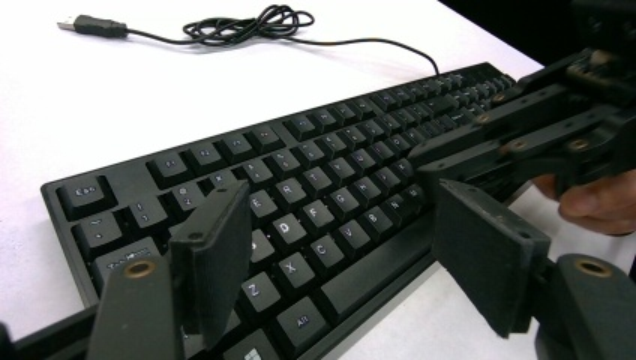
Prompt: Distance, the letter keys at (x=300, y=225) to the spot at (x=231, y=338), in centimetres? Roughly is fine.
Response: 6 centimeters

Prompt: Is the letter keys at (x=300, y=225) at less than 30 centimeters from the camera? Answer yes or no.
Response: Yes

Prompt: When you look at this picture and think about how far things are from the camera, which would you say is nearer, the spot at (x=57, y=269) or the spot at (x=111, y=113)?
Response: The spot at (x=57, y=269)

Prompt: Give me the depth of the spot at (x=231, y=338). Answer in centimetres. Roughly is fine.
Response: 13 centimeters

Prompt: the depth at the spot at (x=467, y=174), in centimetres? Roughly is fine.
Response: 18 centimeters

